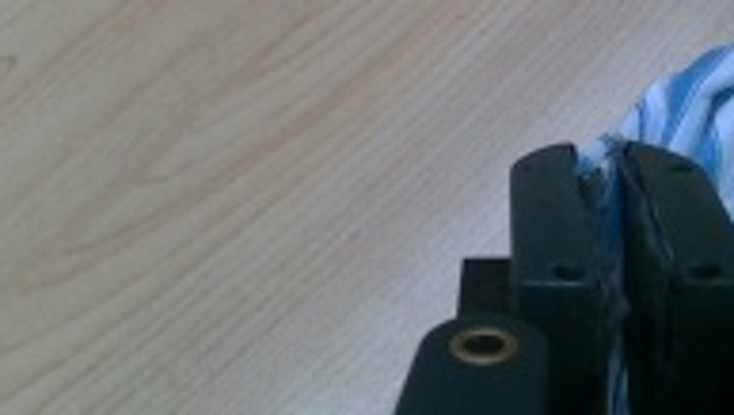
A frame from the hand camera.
Operator: what depth is pixel [298, 413] at
A. 17.8cm
B. 11.5cm
C. 7.5cm
D. 4.8cm
Robot: A
Operator: Give the depth of pixel [131, 397] relative to the camera.
A. 18.4cm
B. 66.9cm
C. 35.1cm
D. 9.7cm
Robot: A
Operator: What depth does the camera see pixel [252, 268] at?
A. 38.1cm
B. 76.4cm
C. 19.0cm
D. 9.5cm
Robot: C
Operator: What is the distance between the camera and pixel [340, 39]?
A. 10.3cm
B. 20.6cm
C. 5.2cm
Robot: B
Operator: Find the distance between pixel [488, 226] and pixel [294, 51].
A. 11.3cm
B. 6.6cm
Robot: B
Operator: What is the distance between the camera and pixel [150, 173]?
A. 212.7cm
B. 20.1cm
C. 96.9cm
D. 44.1cm
Robot: B
